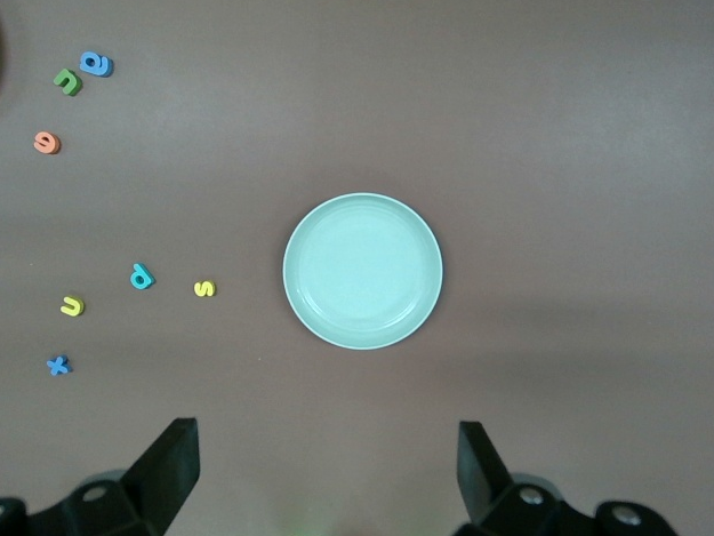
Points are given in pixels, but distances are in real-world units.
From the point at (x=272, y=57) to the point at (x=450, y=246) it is 318 mm.
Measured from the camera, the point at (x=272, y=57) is 533 mm away.
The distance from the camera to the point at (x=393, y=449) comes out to 615 mm.
